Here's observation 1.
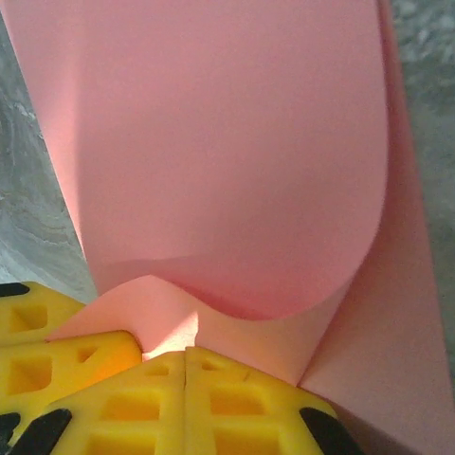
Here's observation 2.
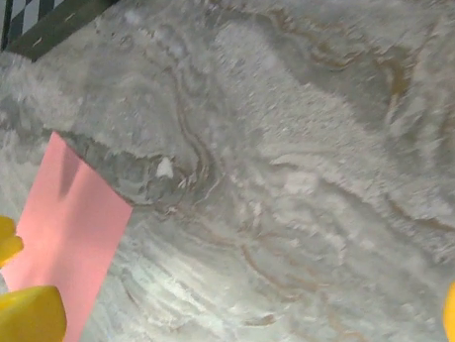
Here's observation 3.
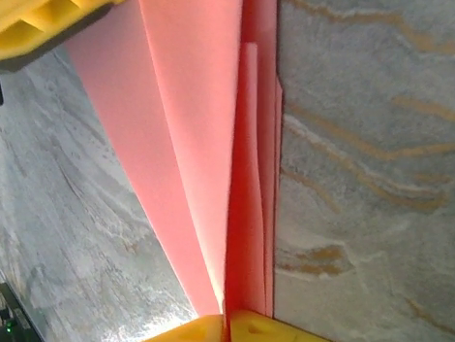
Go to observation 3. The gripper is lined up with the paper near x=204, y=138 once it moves 0.5 cm left and 4.6 cm up.
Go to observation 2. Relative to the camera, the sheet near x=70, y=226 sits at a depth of 40.7 cm.
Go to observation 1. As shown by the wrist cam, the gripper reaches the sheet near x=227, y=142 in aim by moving up.
